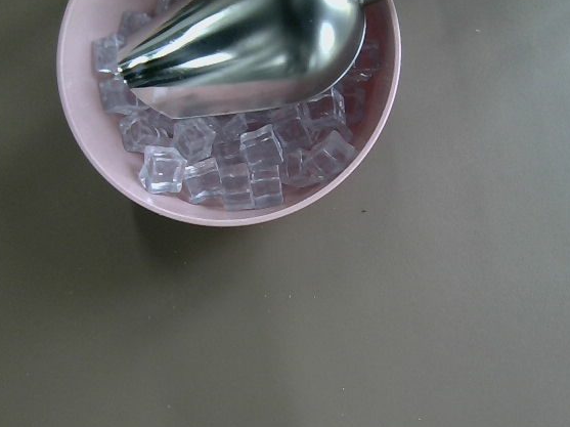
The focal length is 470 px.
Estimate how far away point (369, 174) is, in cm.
35.4
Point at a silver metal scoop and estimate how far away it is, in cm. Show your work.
Pixel: (223, 53)
Edges: (120, 56), (355, 56)
Apparent size = 355 - 120 = 235 px
Real size ~ 14.1 cm
Depth = focal length * real size / apparent size = 470 * 14.1 / 235 = 28.2 cm
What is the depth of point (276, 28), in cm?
25.1
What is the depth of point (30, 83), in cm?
37.3
